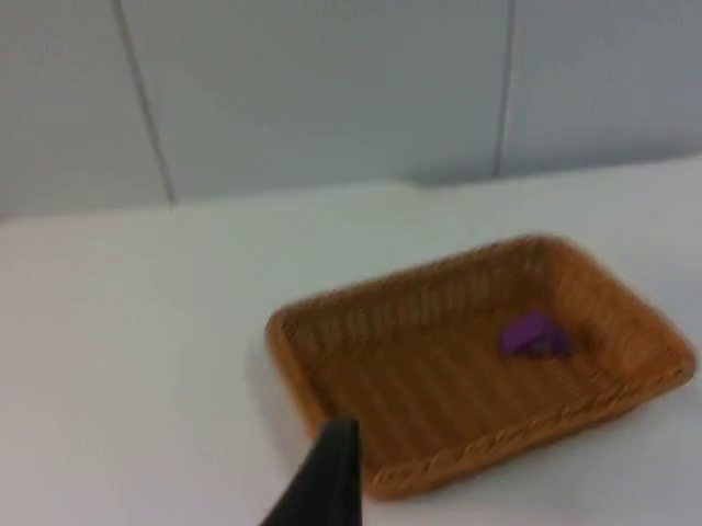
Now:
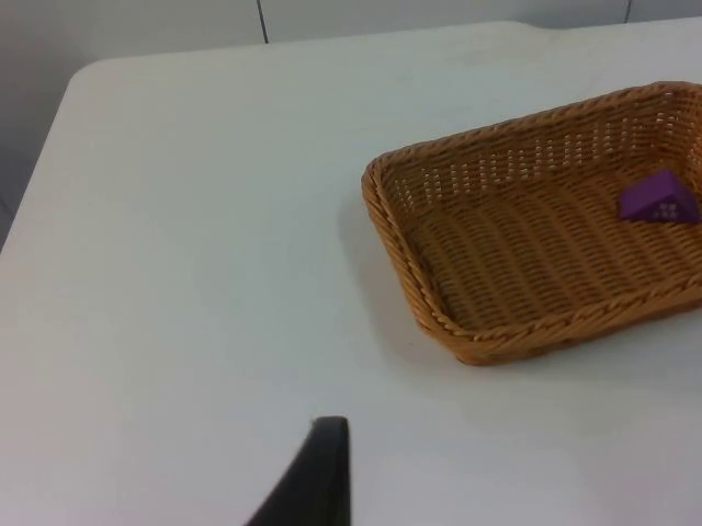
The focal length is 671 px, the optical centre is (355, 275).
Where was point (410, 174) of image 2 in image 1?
[311, 323]
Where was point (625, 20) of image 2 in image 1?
[495, 176]
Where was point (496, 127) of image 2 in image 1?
[386, 277]
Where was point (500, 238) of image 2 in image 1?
[397, 378]
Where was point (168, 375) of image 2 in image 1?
out of view
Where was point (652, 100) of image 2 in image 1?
[517, 251]
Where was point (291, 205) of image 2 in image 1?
[198, 356]
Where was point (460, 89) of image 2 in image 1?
[354, 242]
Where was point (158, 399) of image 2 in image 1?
out of view
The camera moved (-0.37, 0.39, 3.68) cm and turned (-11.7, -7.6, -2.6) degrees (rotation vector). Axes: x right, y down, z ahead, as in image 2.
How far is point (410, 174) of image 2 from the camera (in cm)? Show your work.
Same point in image 1: (311, 323)
Lens distortion: small
Without the rotation = (311, 323) rotated by (11.7, 7.6, 2.6) degrees = (401, 185)
Parallax in y = 185 − 174 = 11 px
Pixels from centre = 185 − 275 = -90 px
Depth = (focal length × move down − pixels from centre × move ahead) / parallax = (671 × 0.39 − (-90) × 3.68) / 11 = (261.69 − (-331.2)) / 11 = 592.89 / 11 = 53.9 cm
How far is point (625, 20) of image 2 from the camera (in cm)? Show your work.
Same point in image 1: (495, 176)
Lens distortion: small
Without the rotation = (495, 176) rotated by (11.7, 7.6, 2.6) degrees = (610, 32)
Parallax in x = 610 − 625 = -15 px
Pixels from centre = 610 − 355 = 255 px
Depth = (focal length × move right − pixels from centre × move ahead) / parallax = (671 × (-0.37) − 255 × 3.68) / (-15) = (-248.27 − 938.4) / (-15) = -1186.67 / (-15) = 79.1 cm
